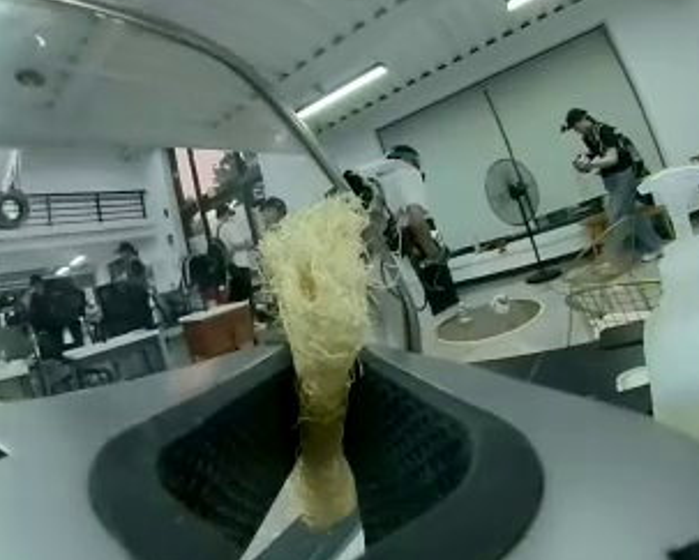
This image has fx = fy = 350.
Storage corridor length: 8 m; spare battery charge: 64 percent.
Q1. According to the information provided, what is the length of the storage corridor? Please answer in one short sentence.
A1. The storage corridor is 8 m long.

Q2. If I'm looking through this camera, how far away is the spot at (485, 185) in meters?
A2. 4.04

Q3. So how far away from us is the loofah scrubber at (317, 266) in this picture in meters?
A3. 0.09

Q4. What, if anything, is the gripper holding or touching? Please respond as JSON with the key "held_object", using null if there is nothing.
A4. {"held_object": "a pale yellow, fibrous object resembling a loofah scrubber"}

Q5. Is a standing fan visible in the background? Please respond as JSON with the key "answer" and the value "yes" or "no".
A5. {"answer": "yes"}

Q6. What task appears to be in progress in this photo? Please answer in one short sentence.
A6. The gripper appears to be picking up or moving a pale yellow, fibrous object.

